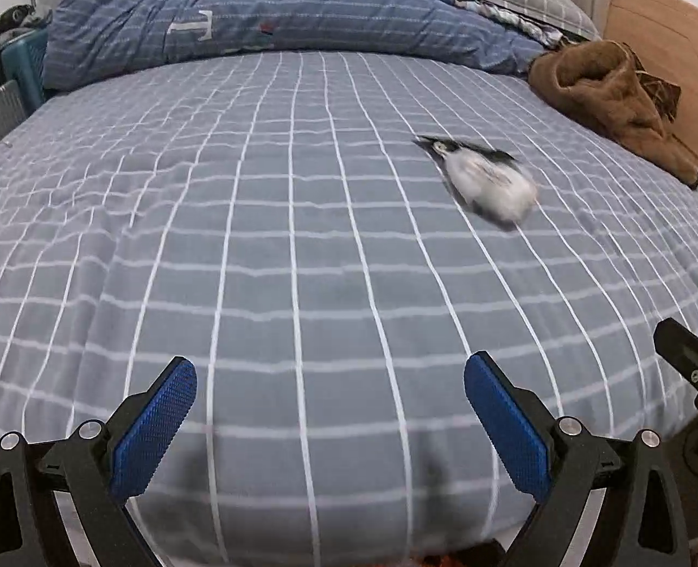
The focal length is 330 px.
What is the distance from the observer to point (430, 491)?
0.142 meters

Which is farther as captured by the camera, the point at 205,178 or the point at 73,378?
the point at 205,178

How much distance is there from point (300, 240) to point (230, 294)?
0.069m

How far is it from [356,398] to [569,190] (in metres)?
0.358

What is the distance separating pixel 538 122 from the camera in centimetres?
49.3

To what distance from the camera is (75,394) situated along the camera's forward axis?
0.452 feet

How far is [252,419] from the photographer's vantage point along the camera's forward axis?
0.152m

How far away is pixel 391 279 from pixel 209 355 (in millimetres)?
125

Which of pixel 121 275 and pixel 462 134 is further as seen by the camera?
pixel 462 134

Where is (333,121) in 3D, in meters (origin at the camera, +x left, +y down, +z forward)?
(0.018, -0.205, 0.388)

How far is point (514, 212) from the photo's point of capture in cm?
26.3

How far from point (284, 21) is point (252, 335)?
0.801 metres

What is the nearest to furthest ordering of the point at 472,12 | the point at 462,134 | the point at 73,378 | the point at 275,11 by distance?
the point at 73,378 → the point at 462,134 → the point at 275,11 → the point at 472,12

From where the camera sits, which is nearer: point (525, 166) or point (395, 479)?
point (395, 479)

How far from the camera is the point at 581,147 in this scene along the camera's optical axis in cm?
43.8

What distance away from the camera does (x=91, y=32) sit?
467 mm

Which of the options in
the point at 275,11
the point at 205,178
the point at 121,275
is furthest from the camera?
the point at 275,11

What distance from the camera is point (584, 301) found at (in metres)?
0.213

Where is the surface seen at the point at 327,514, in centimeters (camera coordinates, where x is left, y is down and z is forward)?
(0.9, 11.3, 13.5)

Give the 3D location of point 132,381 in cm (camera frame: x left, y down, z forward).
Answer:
(11.7, 5.5, 15.0)

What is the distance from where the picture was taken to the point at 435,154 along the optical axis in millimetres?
342

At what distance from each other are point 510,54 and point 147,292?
3.401 feet

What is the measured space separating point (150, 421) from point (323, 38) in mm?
885
